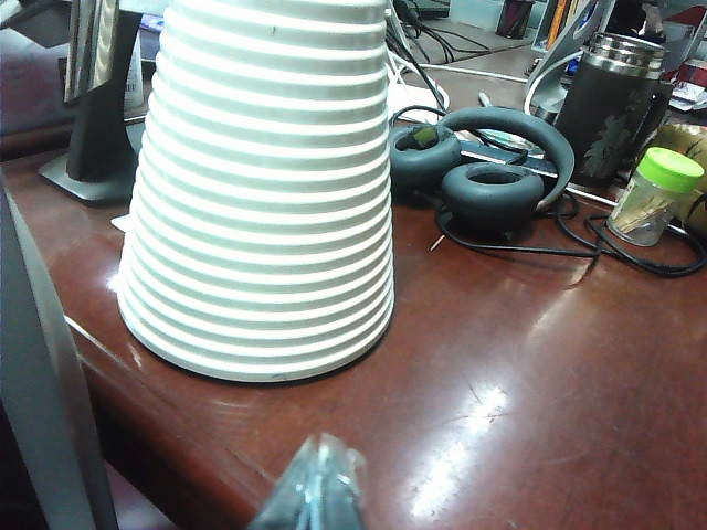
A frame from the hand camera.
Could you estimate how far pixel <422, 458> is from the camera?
242 millimetres
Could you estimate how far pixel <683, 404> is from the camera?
299 millimetres
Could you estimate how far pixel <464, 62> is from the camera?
1052 millimetres
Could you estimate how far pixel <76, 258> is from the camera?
330 millimetres
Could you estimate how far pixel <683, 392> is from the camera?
308 millimetres
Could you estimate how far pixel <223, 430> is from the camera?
239 millimetres
